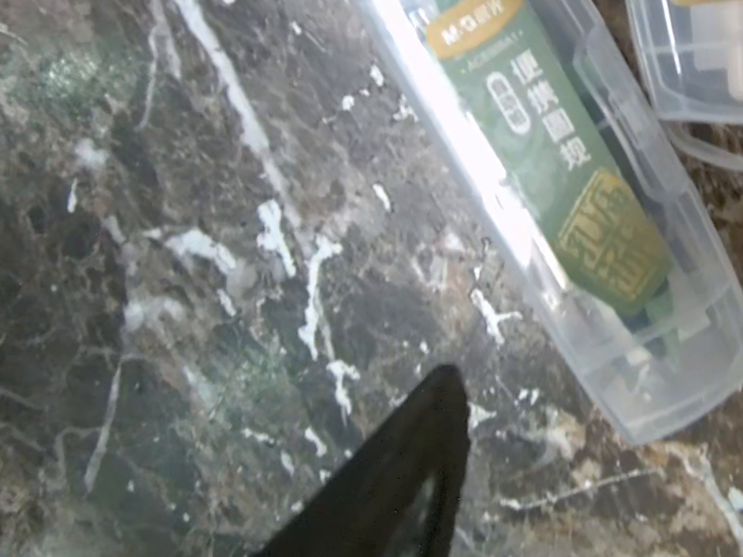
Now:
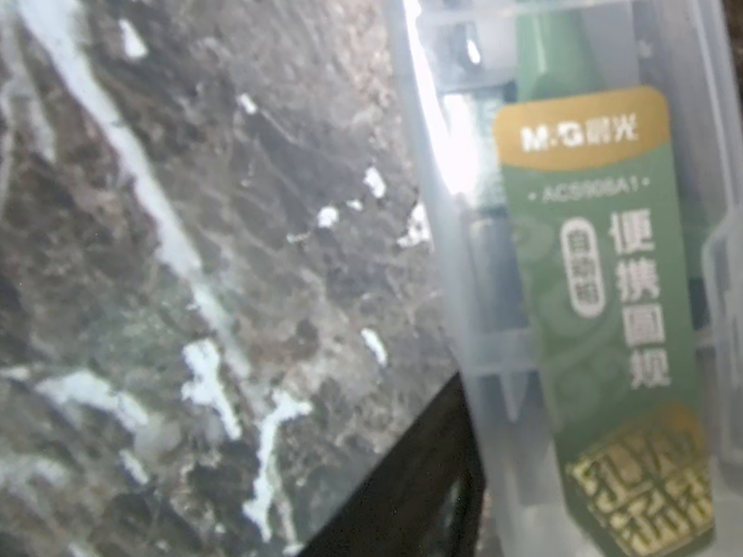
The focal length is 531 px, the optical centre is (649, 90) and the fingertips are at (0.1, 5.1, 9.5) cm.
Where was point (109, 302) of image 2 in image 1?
[211, 176]
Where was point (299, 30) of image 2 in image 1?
out of view
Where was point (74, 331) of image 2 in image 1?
[190, 199]
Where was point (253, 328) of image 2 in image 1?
[302, 188]
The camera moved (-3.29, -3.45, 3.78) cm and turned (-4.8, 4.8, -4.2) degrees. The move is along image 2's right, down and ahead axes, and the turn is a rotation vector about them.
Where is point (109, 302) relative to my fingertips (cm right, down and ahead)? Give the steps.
Same point in image 1: (211, 176)
Lens distortion: small
Without the rotation = (211, 176) rotated by (4.8, -4.8, 4.2) degrees = (131, 100)
Shift in y = 100 − 302 = -202 px
Pixels from centre = 100 − 90 = 10 px
Depth = (focal length × move down − pixels from centre × move ahead) / shift = (531 × (-3.45) − 10 × 3.78) / (-202) = (-1831.95 − 37.8) / (-202) = -1869.75 / (-202) = 9.3 cm
Right of the camera ≈ -9.5 cm
Down from the camera ≈ 3.5 cm
Offset = (right, down, depth) − fingertips = (-9.5, 3.5, 9.3) − (0.1, 5.1, 9.5) = (-9.6, -1.6, -0.2) cm
If I closed now, would that point be between the fingertips? no
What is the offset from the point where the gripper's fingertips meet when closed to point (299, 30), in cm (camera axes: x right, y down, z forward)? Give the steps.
Same point in image 1: out of view, so can't triangulate
Estimated depth ≈ 8.3 cm
Right of the camera = (x − centre x) × depth / focal length = (299 − 649) × 8.3 / 531 = -5.5 cm
Down from the camera = (y − centre y) × depth / focal length = (30 − 90) × 8.3 / 531 = -0.9 cm
Offset = (right, down, depth) − fingertips = (-5.5, -0.9, 8.3) − (0.1, 5.1, 9.5) = (-5.6, -6.0, -1.2) cm
If I closed now, would that point be between the fingertips? no
